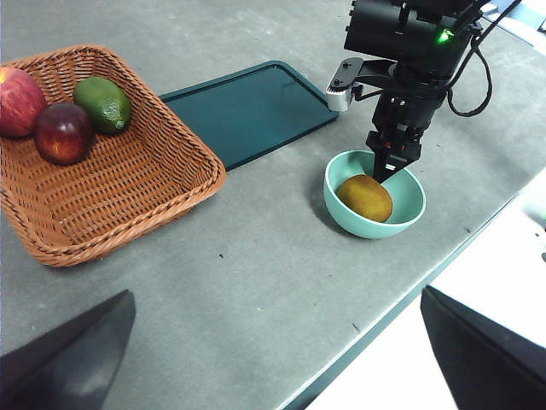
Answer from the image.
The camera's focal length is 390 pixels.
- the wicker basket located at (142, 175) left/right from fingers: Left by 16.3 centimeters.
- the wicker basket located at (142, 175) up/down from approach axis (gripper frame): Down by 5.7 centimeters.
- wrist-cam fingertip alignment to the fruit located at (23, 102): Left by 27.8 centimeters / up by 2.8 centimeters.
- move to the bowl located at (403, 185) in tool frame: Right by 15.1 centimeters / down by 7.4 centimeters / forward by 35.2 centimeters.
